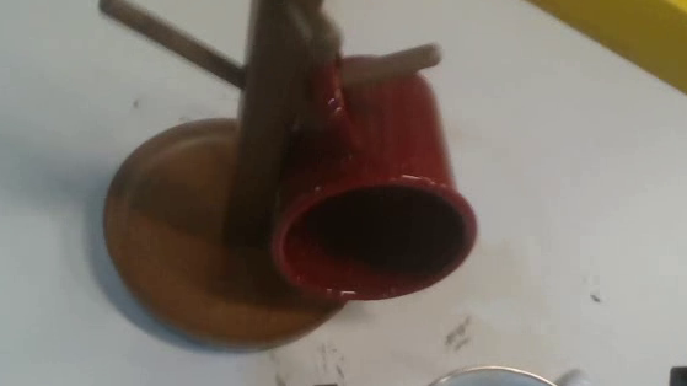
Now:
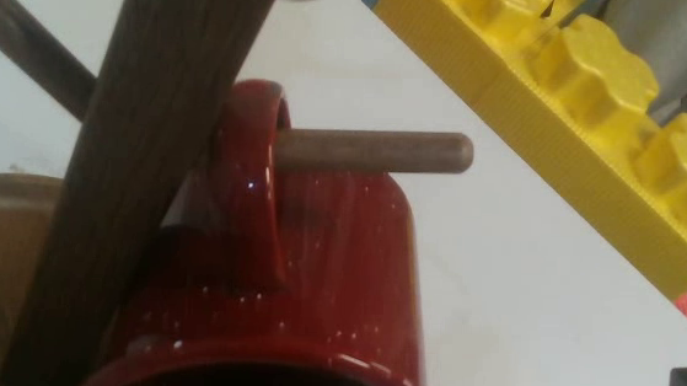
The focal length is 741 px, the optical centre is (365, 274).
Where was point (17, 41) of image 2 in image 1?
[207, 59]
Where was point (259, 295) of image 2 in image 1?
[350, 156]
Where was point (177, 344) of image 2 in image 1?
[317, 188]
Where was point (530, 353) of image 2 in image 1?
[557, 158]
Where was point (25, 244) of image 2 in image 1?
[208, 163]
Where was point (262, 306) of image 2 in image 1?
[353, 161]
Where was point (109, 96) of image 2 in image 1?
[256, 74]
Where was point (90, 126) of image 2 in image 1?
[249, 90]
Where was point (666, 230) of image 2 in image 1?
out of view
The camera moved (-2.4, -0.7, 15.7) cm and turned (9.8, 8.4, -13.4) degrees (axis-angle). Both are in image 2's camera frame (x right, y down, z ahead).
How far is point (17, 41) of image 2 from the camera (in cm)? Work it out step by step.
Match in image 1: (207, 59)
Lens distortion: small
With the camera's turn undone = (207, 59) rotated by (-9.8, -8.4, 13.4) degrees = (139, 142)
Shift in x = 139 − 17 = 122 px
Pixels from centre = 139 − 365 = -226 px
Depth = (focal length × move right − pixels from centre × move ahead) / shift = (741 × (-2.4) − (-226) × 15.7) / 122 = (-1778.4 − (-3548.2)) / 122 = 1769.8 / 122 = 14.5 cm
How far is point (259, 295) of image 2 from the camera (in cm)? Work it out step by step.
Match in image 1: (350, 156)
Lens distortion: small
With the camera's turn undone = (350, 156) rotated by (-9.8, -8.4, 13.4) degrees = (255, 269)
Shift in y = 269 − 295 = -26 px
Pixels from centre = 269 − 274 = -5 px
Depth = (focal length × move down − pixels from centre × move ahead) / shift = (741 × (-0.7) − (-5) × 15.7) / (-26) = (-518.7 − (-78.5)) / (-26) = -440.2 / (-26) = 16.9 cm
